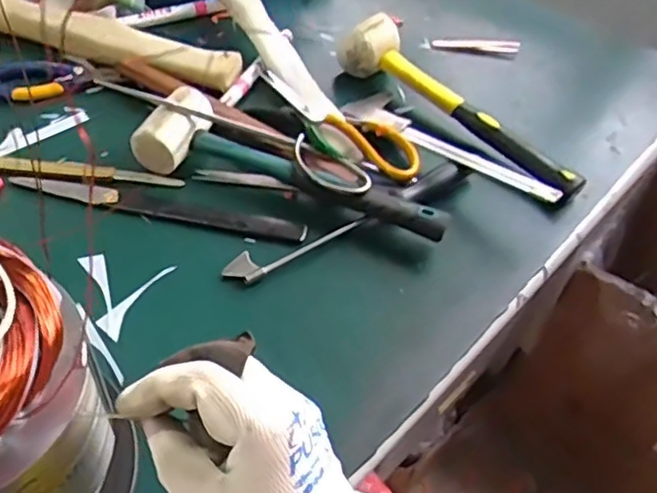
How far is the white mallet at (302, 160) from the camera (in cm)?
55.4
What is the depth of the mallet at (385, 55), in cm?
61.9
